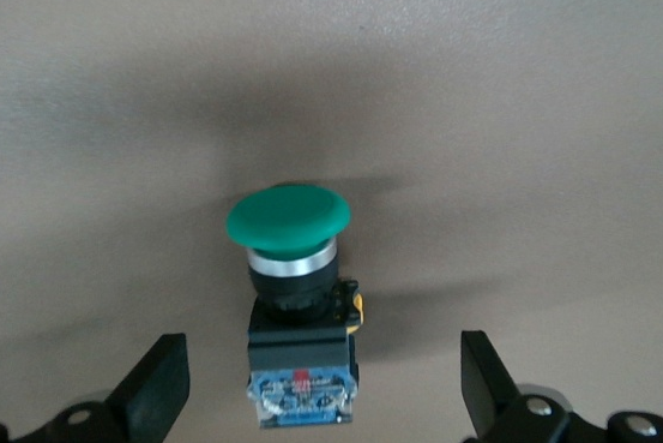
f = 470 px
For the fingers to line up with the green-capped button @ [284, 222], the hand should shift 1.1 cm left.
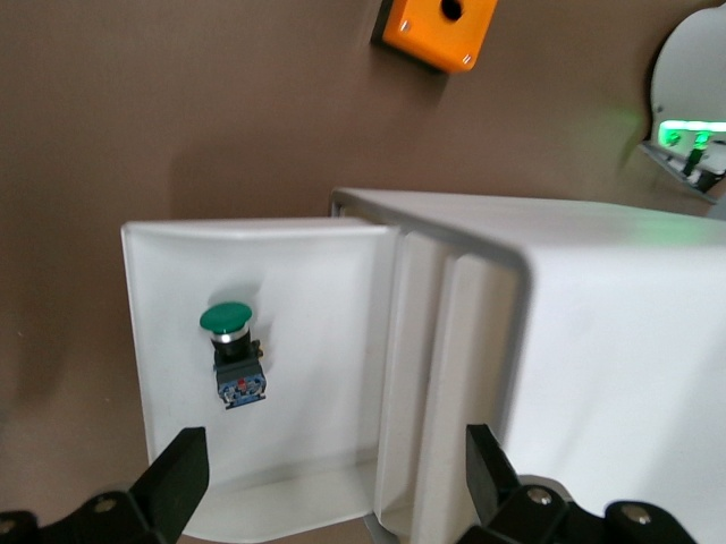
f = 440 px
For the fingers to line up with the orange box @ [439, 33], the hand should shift 7.4 cm right.
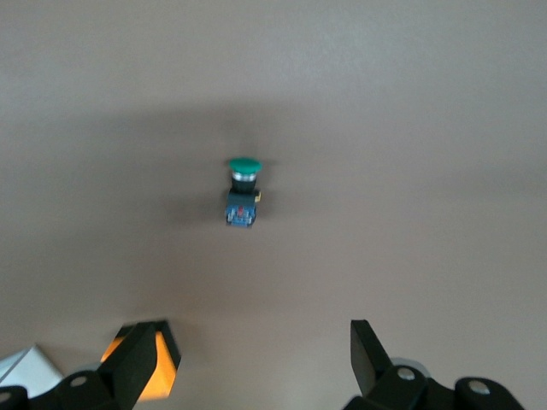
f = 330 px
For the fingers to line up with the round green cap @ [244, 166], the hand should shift 2.3 cm left.
